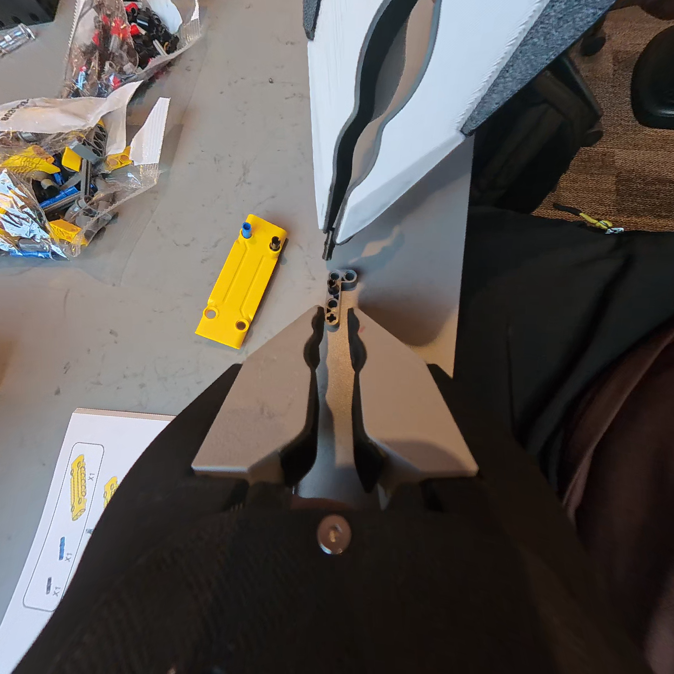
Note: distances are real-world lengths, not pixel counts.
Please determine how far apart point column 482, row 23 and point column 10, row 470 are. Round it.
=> ~11 inches
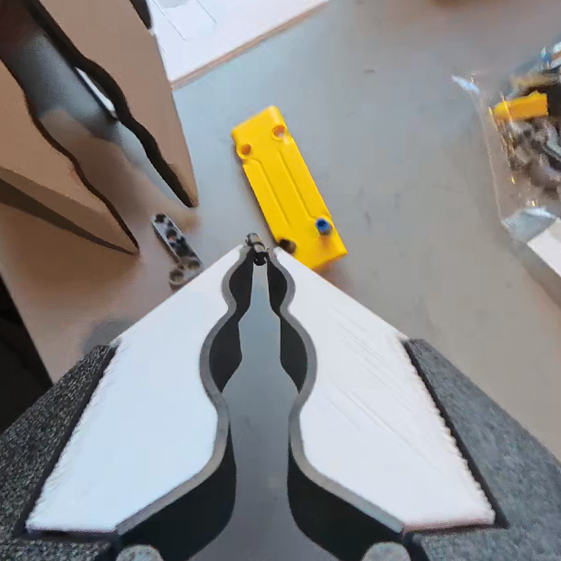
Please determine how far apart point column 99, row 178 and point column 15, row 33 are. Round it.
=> ~2 inches
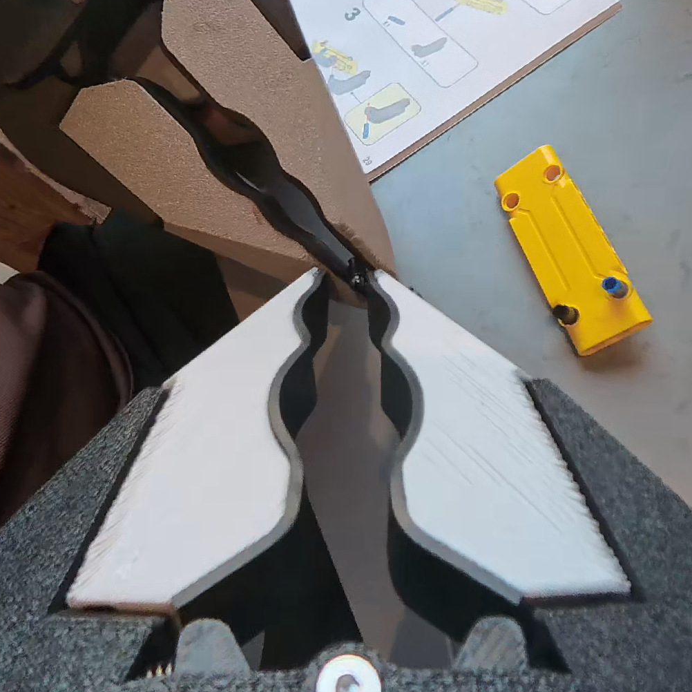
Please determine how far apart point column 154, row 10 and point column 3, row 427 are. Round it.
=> ~8 inches
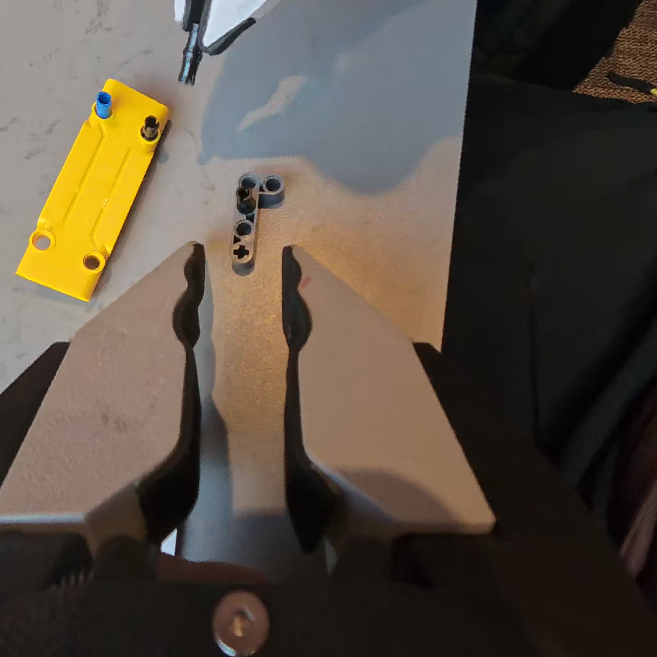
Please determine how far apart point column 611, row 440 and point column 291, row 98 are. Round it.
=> ~8 inches
